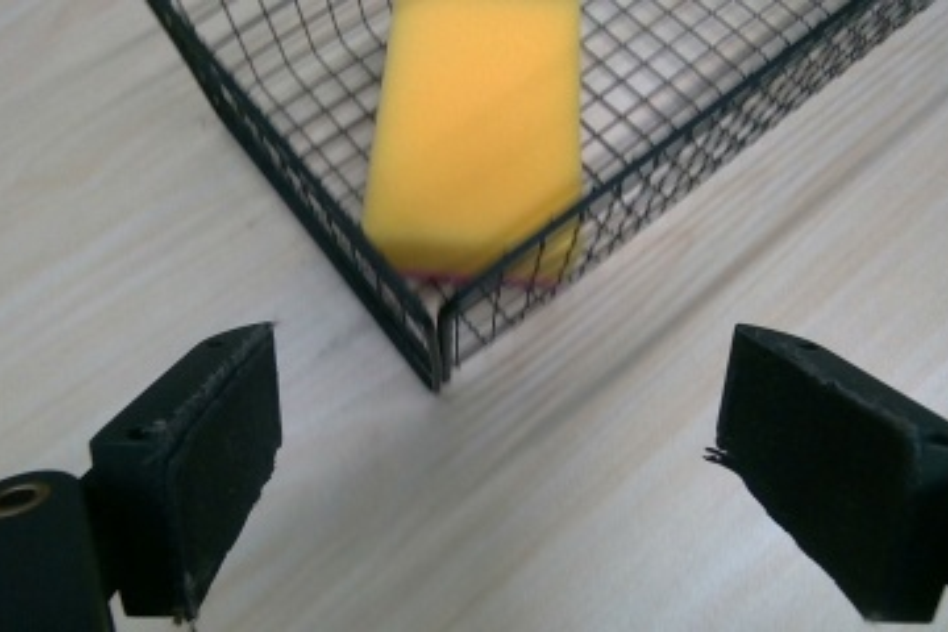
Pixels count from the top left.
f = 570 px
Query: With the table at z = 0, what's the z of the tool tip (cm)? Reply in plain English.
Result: The fingertips are 8.5 cm off the table.
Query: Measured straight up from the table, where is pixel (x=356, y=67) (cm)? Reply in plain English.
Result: Measured up from the table, pixel (x=356, y=67) is at 0.0 cm.
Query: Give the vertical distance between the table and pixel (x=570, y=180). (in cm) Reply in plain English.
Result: Relative to the table, the height of pixel (x=570, y=180) is 3.4 cm.
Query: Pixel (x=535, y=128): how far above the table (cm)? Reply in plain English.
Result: Relative to the table, the height of pixel (x=535, y=128) is 3.6 cm.
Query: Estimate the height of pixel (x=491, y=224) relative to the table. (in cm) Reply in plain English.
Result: Measured up from the table, pixel (x=491, y=224) is at 3.6 cm.
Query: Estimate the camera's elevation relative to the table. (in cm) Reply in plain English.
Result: The camera is 19.5 cm above the table.
